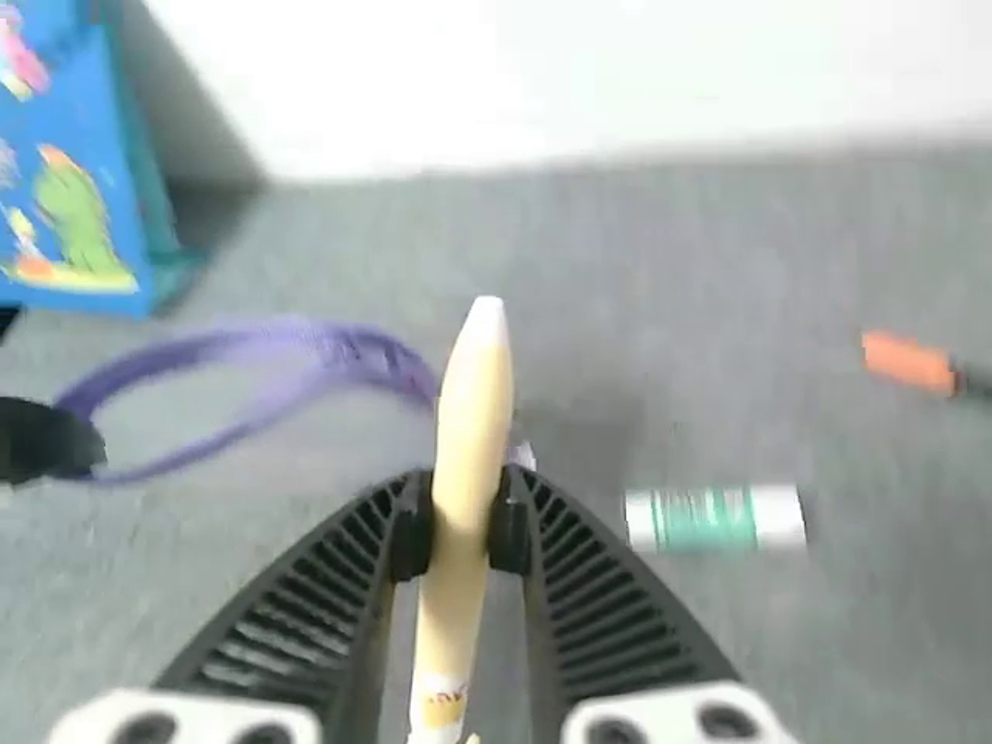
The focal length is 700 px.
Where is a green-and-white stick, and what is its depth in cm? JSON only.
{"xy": [713, 520], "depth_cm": 35.0}
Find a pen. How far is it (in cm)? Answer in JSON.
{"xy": [467, 450], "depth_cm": 11.8}
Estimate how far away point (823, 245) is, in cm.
41.1
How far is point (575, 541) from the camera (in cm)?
11.2
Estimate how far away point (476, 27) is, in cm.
44.8
